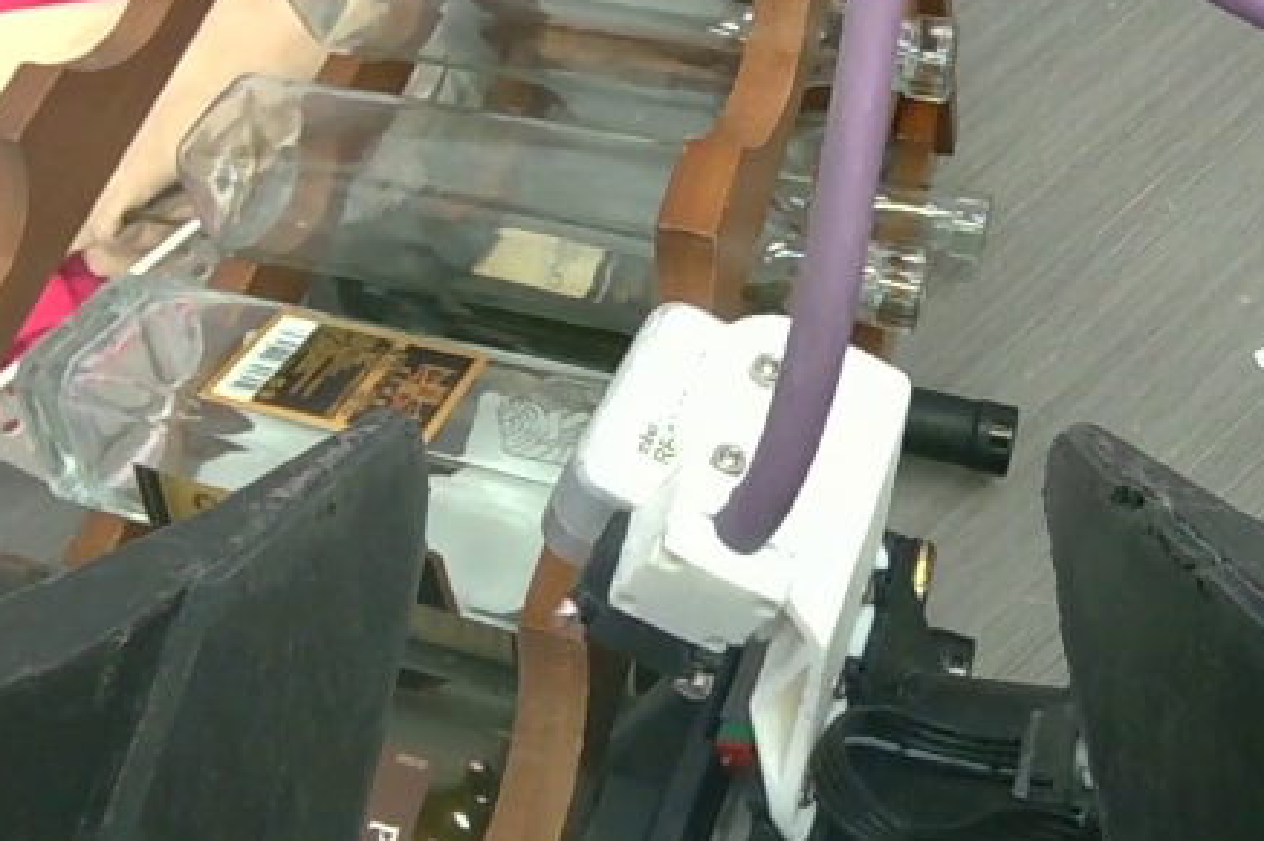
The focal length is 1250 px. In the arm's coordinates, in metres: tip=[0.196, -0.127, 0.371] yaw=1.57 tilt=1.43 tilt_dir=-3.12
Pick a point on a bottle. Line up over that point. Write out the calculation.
Bottle: pixel (577, 4)
Where the gripper would land: (760, 505)
Error right in the image ≈ -0.096 m
Error up in the image ≈ 0.270 m
Image right, in the arm's axes = (cos(yaw), sin(yaw)) = (cos(1.57), sin(1.57)) = (0.001, 1.000)
Image up, in the arm's axes = (-sin(yaw), cos(yaw)) = (-1.000, 0.001)
Move = error right × image right + error up × image up = -0.096 × (0.001, 1.000) + 0.270 × (-1.000, 0.001) = (-0.270, -0.096) m
Target = tip + move = (0.196, -0.127) + (-0.270, -0.096) = (-0.074, -0.223) m
Length of the move = √((-0.270)² + (-0.096)²) = 0.287 m
Already lined up (within 0.02 m)? 0.287 ≥ 0.02, so no
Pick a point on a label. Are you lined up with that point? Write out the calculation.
Label: pixel (322, 368)
Where the gripper would land: (760, 505)
Error right in the image ≈ -0.157 m
Error up in the image ≈ 0.112 m
Image right, in the arm's axes = (cos(yaw), sin(yaw)) = (cos(1.57), sin(1.57)) = (0.001, 1.000)
Image up, in the arm's axes = (-sin(yaw), cos(yaw)) = (-1.000, 0.001)
Move = error right × image right + error up × image up = -0.157 × (0.001, 1.000) + 0.112 × (-1.000, 0.001) = (-0.112, -0.157) m
Target = tip + move = (0.196, -0.127) + (-0.112, -0.157) = (0.084, -0.284) m
Length of the move = √((-0.112)² + (-0.157)²) = 0.193 m
Lined up (within 0.02 m)? 0.193 ≥ 0.02, so no
